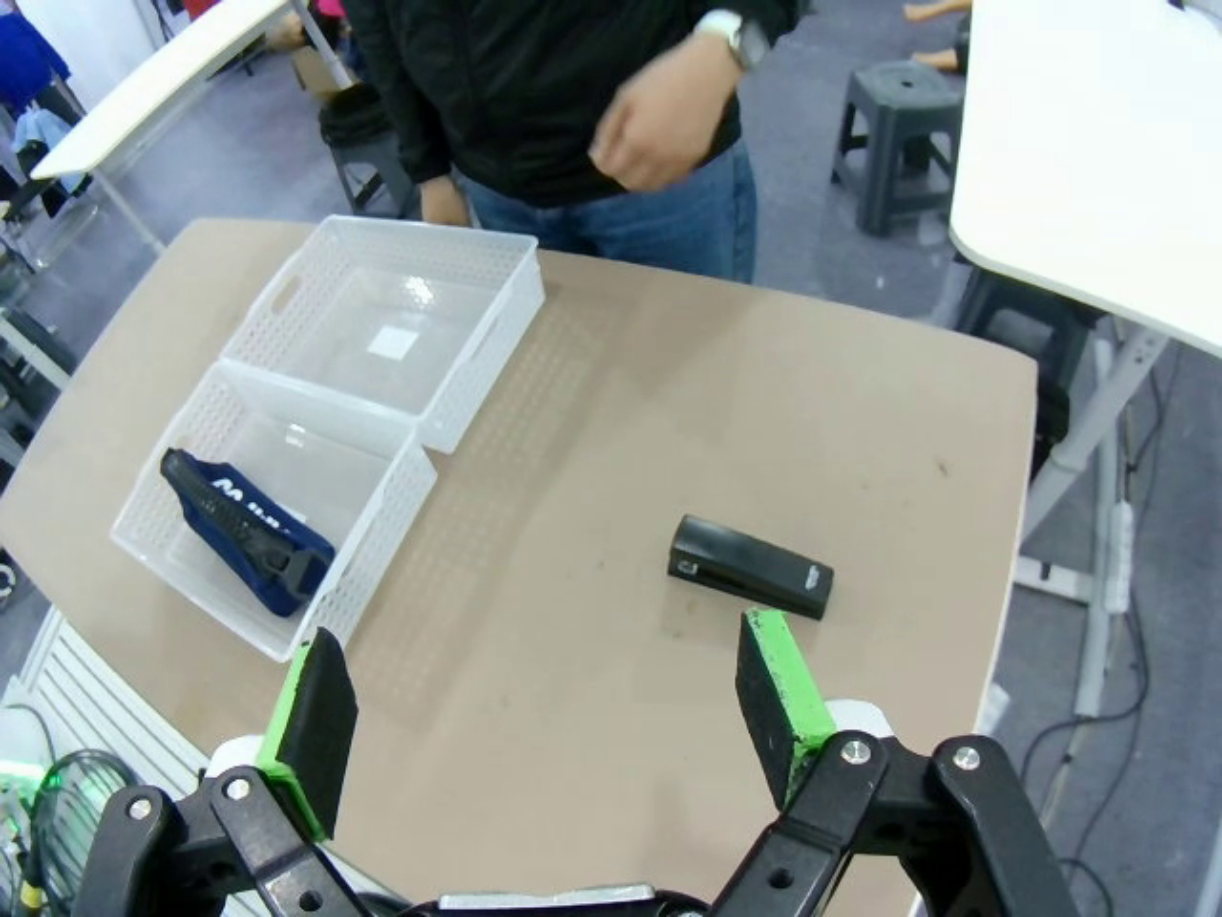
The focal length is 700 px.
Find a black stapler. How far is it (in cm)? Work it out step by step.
Position in the image: (715, 554)
Endpoints: (672, 542), (830, 595)
Size in pixels = √((830 − 672)² + (595 − 542)²) = 167 px
Real size ≈ 11.3 cm
Depth = focal length × real size ÷ size in pixels = 700 × 11.3 ÷ 167 = 47.4 cm
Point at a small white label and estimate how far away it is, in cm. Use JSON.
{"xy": [392, 342], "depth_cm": 68.2}
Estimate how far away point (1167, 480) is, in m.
1.30
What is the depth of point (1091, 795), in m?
1.04
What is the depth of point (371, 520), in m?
0.51
